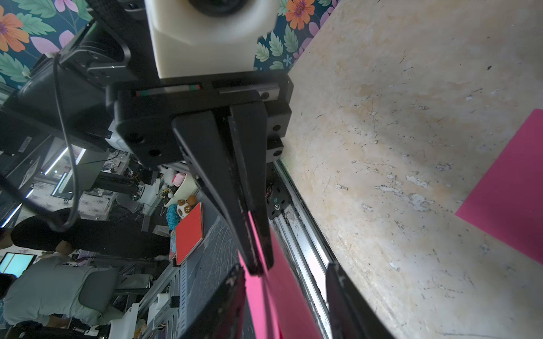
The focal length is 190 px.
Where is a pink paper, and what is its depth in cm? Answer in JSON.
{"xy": [281, 315], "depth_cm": 8.1}
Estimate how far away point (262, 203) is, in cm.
9.4
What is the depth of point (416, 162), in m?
0.28
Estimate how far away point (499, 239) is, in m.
0.20
